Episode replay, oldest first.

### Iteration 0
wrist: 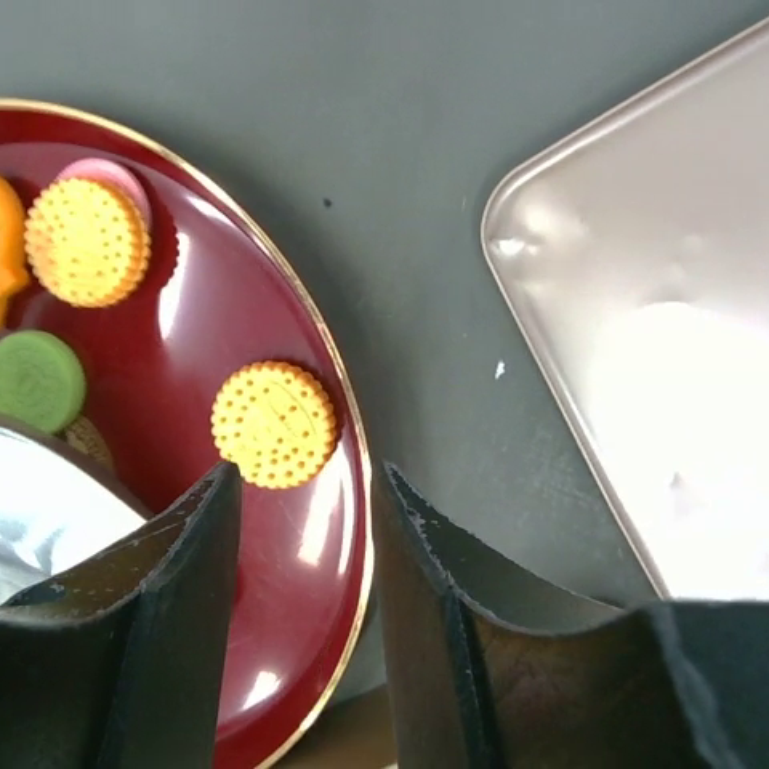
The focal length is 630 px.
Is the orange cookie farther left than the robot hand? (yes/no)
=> Yes.

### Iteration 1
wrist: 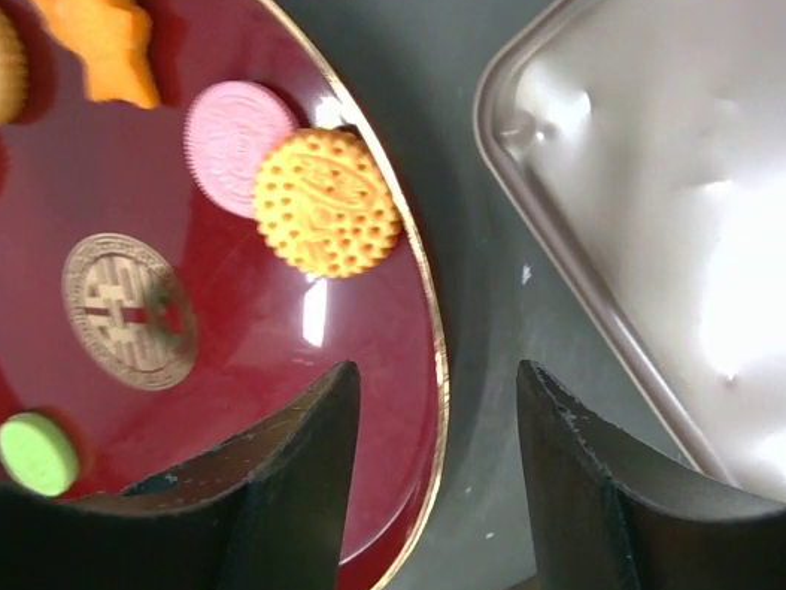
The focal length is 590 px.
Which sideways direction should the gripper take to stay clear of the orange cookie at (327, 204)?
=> Right.
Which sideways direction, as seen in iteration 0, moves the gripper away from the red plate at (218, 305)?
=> Right.
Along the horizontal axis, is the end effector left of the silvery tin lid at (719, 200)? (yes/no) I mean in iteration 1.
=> Yes.
